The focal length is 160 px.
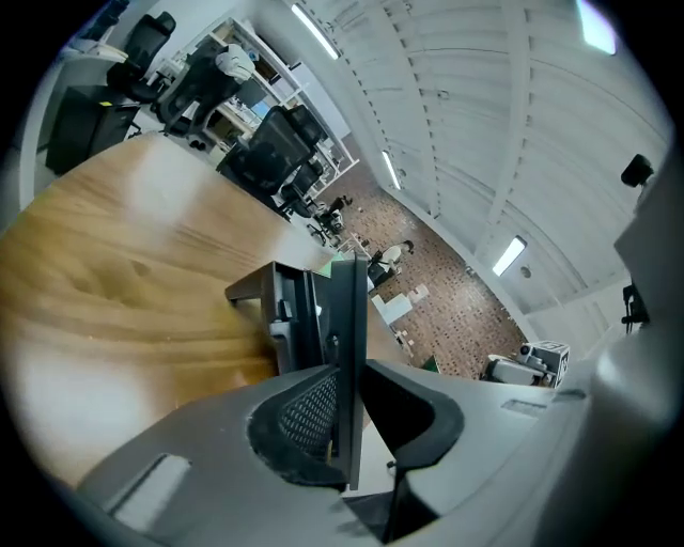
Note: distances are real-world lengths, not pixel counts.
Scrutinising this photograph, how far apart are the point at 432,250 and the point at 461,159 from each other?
1920 millimetres

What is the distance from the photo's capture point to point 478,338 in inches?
92.16

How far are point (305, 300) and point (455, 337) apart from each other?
11.070 ft

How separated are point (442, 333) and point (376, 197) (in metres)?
3.92

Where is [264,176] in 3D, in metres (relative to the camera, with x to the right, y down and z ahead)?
(-0.596, -0.742, 1.035)

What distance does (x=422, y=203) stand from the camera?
3.65 metres

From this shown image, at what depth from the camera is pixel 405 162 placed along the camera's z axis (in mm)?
2997

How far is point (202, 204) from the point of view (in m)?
0.20

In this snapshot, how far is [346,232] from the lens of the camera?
14.635 feet

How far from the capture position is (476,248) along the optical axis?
8.362ft

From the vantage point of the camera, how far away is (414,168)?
113.73 inches

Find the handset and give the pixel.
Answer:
(350, 305)

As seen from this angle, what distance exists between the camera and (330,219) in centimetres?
325.9

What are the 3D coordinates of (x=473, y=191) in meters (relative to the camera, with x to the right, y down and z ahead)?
(1.988, -1.275, 1.906)

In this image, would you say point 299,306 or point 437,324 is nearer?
point 299,306

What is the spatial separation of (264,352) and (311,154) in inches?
56.01

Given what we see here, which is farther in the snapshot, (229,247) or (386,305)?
(386,305)

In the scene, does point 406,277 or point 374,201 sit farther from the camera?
point 374,201
